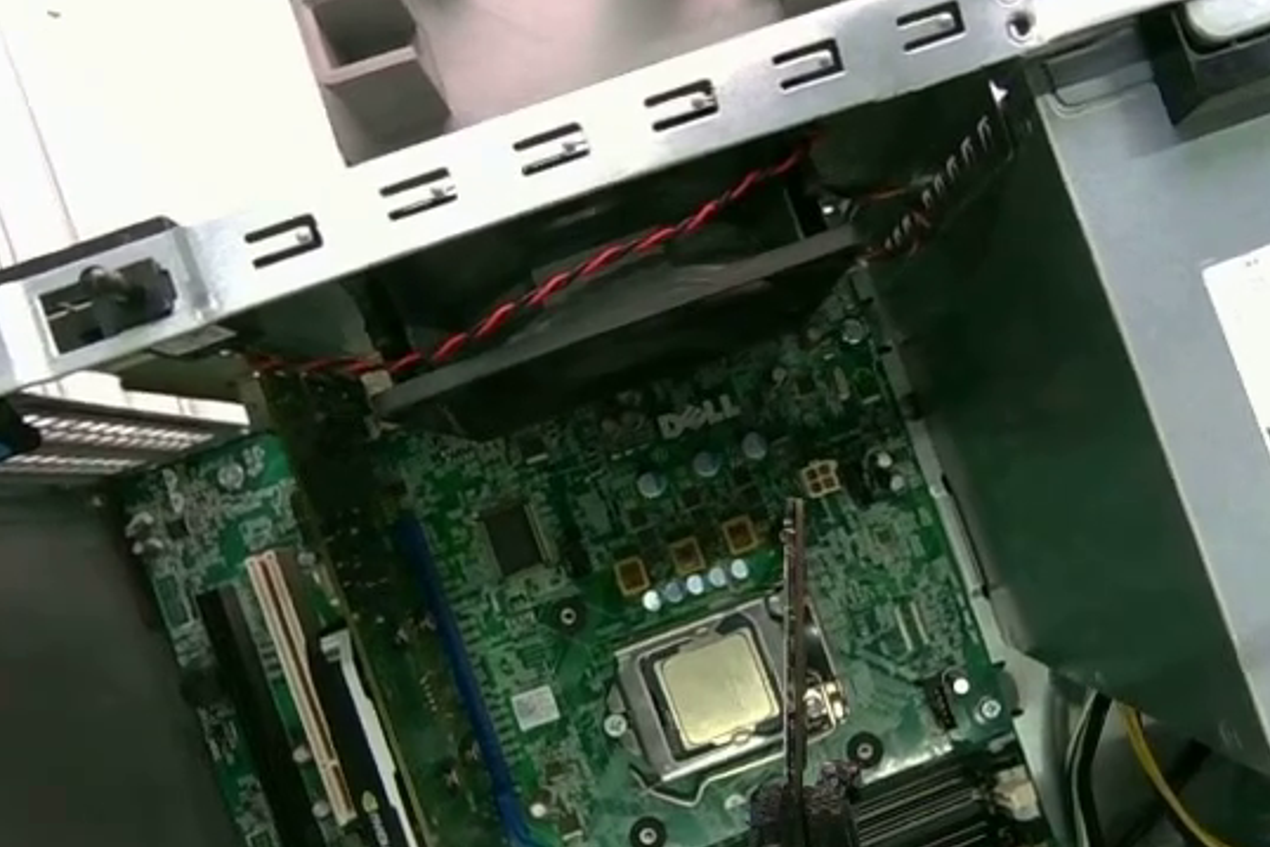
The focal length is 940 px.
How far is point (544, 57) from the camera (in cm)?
31.9
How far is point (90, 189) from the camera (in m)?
0.312
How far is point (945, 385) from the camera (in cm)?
28.4
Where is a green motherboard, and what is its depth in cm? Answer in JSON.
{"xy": [553, 598], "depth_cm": 30.2}
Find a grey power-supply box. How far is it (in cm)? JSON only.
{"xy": [1209, 388], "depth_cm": 17.1}
